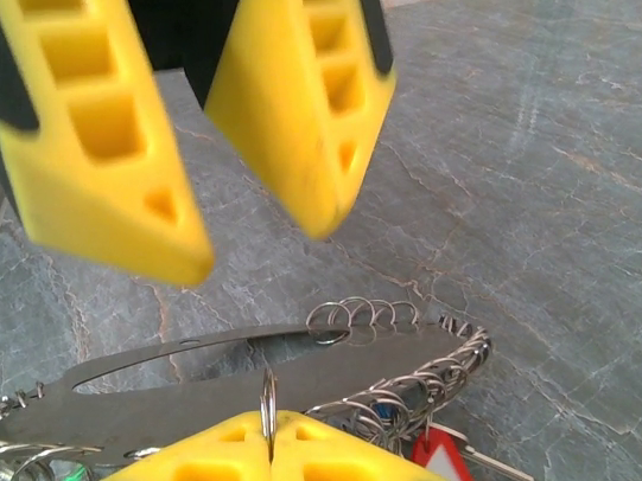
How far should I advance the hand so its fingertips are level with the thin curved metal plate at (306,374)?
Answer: Along the tool axis, the thin curved metal plate sits beyond the tool tip by 0.090 m.
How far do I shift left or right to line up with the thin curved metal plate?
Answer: I need to move sideways to line up with the thin curved metal plate, and the move is 0.013 m to the right.
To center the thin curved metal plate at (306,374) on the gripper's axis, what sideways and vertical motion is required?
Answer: Aligning the claw with the thin curved metal plate at (306,374) in the tool frame takes 0.013 m to the right and 0.059 m down.
